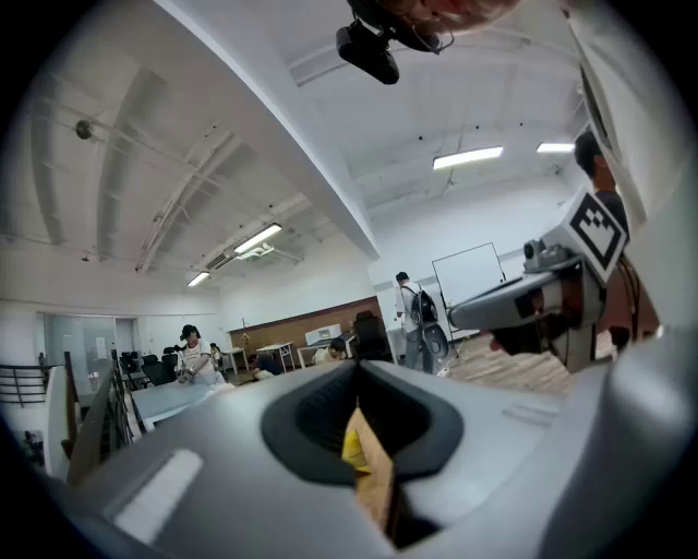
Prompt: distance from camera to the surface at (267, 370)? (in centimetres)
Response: 292.7

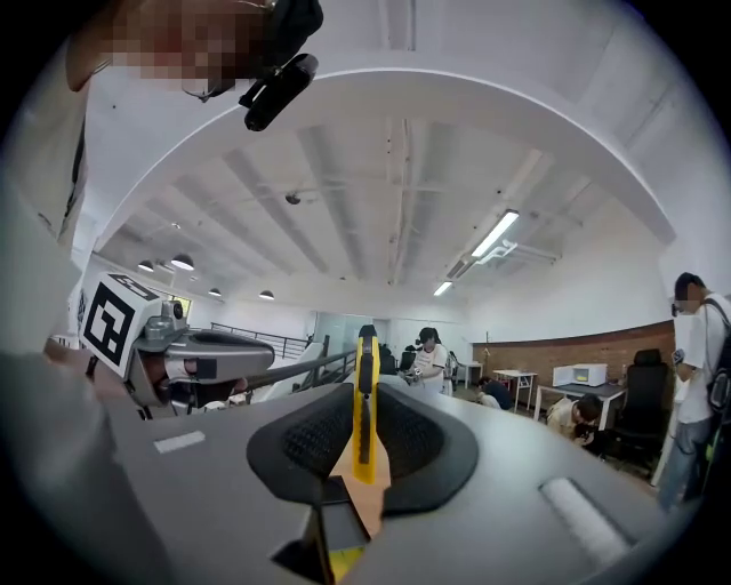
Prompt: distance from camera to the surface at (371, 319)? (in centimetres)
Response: 575.1

